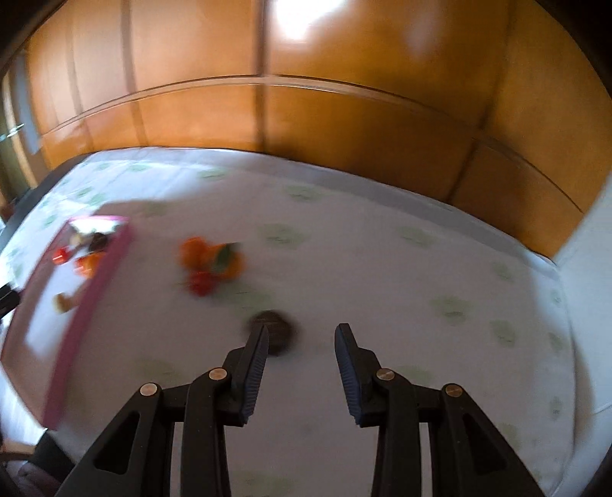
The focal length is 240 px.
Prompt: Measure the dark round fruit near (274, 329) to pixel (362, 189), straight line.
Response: 283 millimeters

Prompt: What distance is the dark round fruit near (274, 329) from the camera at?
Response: 198 millimeters

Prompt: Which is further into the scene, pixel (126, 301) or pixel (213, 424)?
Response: pixel (126, 301)

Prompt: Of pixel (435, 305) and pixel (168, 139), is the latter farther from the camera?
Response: yes

